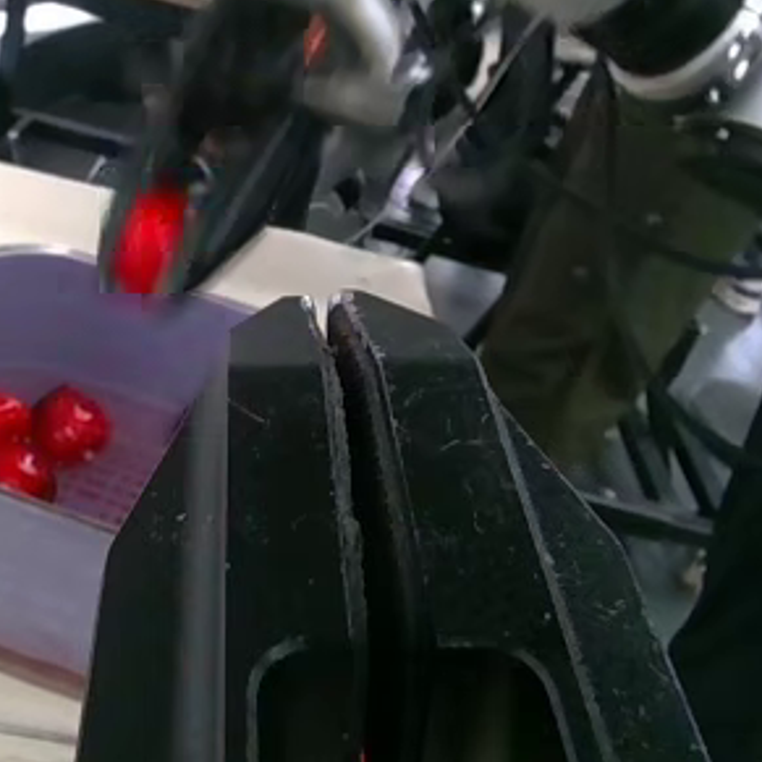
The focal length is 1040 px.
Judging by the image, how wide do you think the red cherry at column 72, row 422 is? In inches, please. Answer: 1.1
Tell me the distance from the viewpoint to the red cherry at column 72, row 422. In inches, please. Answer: 14.9
